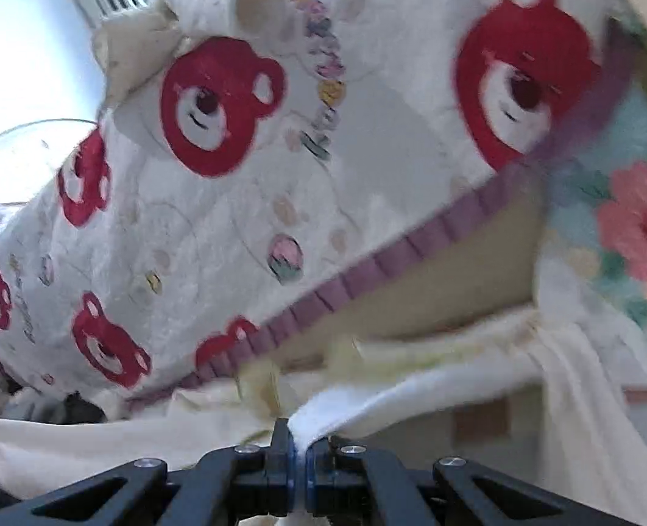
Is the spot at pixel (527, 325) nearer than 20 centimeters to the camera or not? nope
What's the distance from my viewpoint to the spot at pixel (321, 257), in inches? 27.5 inches
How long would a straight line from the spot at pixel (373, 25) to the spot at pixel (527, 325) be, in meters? 0.446 meters
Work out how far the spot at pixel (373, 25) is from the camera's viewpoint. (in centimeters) 54.3 centimeters
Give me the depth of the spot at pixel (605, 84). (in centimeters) 43.6 centimeters
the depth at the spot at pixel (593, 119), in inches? 18.1 inches
